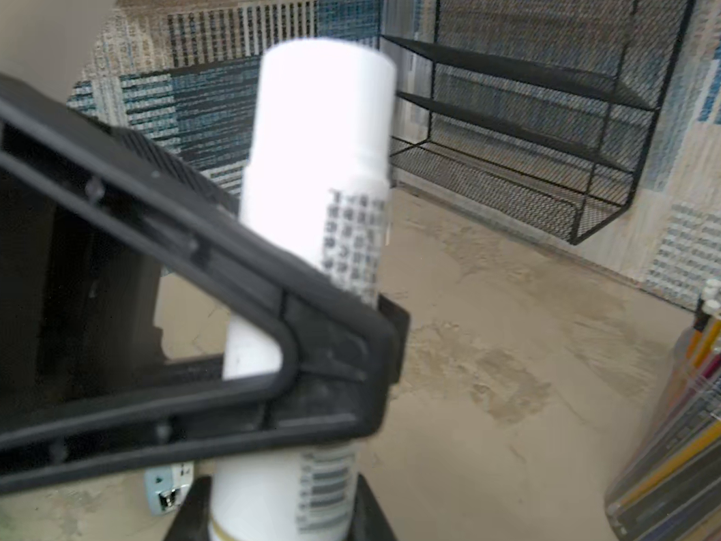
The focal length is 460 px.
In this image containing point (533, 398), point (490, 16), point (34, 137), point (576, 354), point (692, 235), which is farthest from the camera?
point (490, 16)

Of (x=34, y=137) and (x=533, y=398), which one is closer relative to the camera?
(x=34, y=137)

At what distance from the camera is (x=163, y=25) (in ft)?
1.78

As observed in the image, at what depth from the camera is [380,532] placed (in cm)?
7.3

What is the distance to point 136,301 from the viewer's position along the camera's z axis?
102 millimetres

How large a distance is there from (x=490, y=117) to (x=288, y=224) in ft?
2.31

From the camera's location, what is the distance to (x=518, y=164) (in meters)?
0.73

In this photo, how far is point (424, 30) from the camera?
29.70 inches

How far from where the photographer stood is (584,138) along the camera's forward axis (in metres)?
0.66

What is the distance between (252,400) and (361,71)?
0.05 meters

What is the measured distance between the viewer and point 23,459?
62 mm

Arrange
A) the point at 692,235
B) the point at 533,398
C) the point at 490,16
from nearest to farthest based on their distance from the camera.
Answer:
the point at 533,398 → the point at 692,235 → the point at 490,16

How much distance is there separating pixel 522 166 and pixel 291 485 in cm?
72.7

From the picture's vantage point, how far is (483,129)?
0.76 meters

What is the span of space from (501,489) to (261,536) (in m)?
0.38

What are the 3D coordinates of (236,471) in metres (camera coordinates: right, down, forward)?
(-0.019, 0.029, 0.070)

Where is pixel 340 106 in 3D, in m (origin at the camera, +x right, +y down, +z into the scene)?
(-0.003, -0.023, 0.070)

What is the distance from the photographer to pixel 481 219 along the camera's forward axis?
0.79m

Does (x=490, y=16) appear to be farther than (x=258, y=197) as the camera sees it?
Yes

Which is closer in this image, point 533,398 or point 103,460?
point 103,460

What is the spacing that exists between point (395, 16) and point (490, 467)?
64.8cm

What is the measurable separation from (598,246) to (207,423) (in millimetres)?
716

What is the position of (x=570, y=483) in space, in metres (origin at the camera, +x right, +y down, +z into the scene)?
(0.161, 0.157, 0.412)
